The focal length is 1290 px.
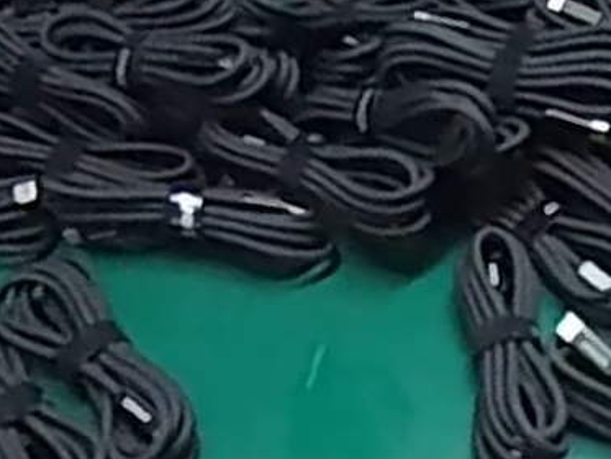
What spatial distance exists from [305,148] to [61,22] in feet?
0.46

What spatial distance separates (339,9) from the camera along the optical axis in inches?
22.61

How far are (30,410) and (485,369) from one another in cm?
15.8

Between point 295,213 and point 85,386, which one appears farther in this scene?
point 295,213

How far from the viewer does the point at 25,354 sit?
48.1 cm

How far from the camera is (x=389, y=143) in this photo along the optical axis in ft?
1.71

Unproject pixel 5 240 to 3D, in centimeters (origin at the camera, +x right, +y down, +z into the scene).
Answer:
(-11.9, 0.5, 53.5)

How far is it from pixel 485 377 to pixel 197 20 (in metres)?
0.22

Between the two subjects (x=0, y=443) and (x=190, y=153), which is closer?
(x=0, y=443)

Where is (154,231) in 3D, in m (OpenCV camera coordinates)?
(-0.060, 0.001, 0.531)

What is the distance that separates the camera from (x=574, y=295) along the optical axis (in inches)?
18.97

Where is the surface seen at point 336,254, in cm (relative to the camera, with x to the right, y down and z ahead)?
(1.3, 1.0, 52.5)

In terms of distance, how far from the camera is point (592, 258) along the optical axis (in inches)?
19.63

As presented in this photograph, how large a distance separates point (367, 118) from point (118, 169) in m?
0.11

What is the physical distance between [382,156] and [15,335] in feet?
0.50

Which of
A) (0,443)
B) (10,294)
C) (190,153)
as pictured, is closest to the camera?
(0,443)

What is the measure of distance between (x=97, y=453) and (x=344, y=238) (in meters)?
0.14

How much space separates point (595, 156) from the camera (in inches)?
19.96

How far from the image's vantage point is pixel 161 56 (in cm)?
55.4

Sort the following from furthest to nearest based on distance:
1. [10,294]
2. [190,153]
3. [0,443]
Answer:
[190,153] → [10,294] → [0,443]

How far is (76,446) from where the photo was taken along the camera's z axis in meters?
0.44

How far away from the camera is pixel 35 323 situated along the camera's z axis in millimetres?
494
